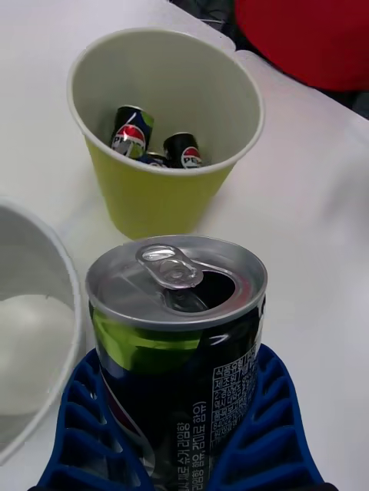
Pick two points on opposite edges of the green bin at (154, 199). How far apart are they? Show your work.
Physical size ≈ 22.7 cm
Edges: (139, 29), (205, 210)
Apparent size = √((205 - 139)² + (210 - 29)²) = 193 px
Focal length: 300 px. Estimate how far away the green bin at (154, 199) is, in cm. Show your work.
Depth = focal length × physical size / apparent size = 300 × 22.7 / 193 = 35.3 cm
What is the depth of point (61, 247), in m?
0.23
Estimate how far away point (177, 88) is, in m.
0.40
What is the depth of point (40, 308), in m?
0.42
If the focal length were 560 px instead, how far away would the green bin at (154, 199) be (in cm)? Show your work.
Depth = focal length × physical size / apparent size = 560 × 22.7 / 193 = 65.9 cm
